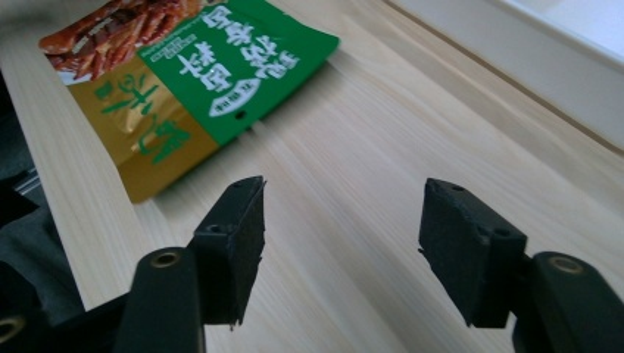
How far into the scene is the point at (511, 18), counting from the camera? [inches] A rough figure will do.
8 in

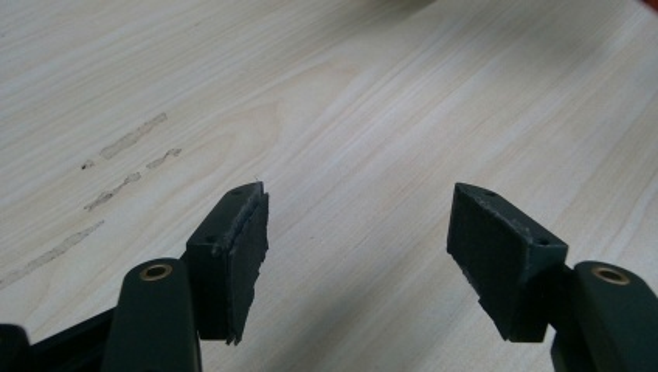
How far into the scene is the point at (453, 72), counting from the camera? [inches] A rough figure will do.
8 in

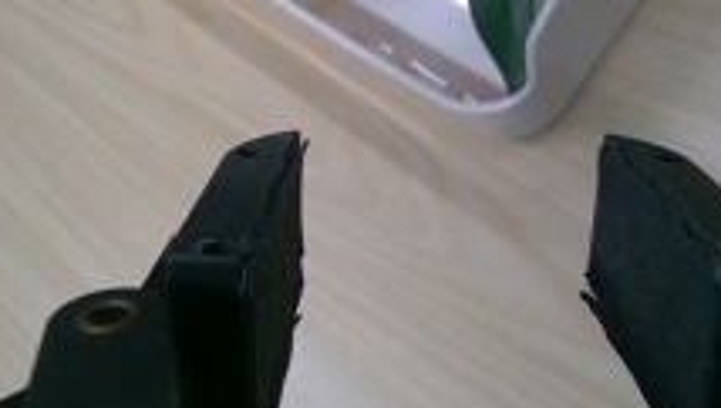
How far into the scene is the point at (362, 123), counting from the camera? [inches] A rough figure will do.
11 in

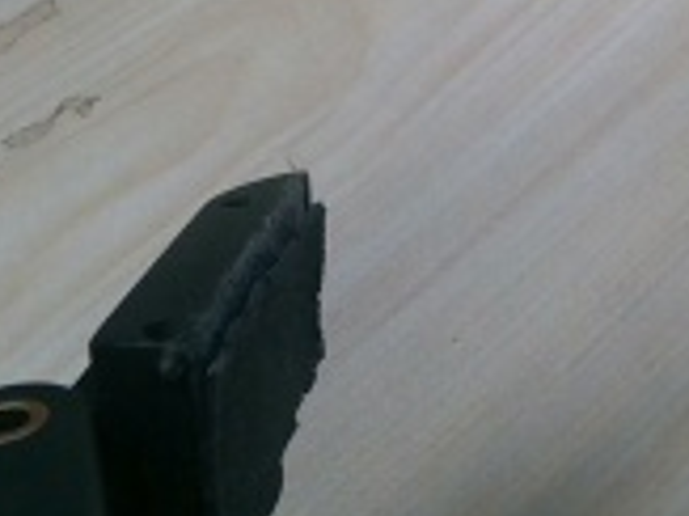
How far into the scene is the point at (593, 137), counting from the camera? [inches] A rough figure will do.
7 in

